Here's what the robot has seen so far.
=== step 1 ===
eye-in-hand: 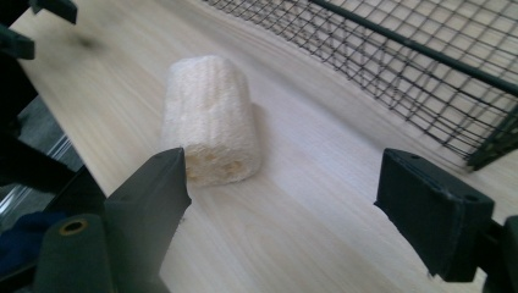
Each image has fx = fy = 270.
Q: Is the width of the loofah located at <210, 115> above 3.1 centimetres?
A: Yes
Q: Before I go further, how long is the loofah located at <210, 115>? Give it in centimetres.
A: 9.2 centimetres
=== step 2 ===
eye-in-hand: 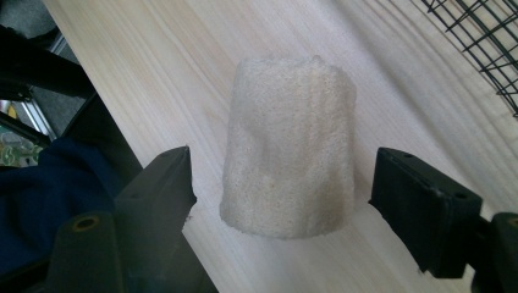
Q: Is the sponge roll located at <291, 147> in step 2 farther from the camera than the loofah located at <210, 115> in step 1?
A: No
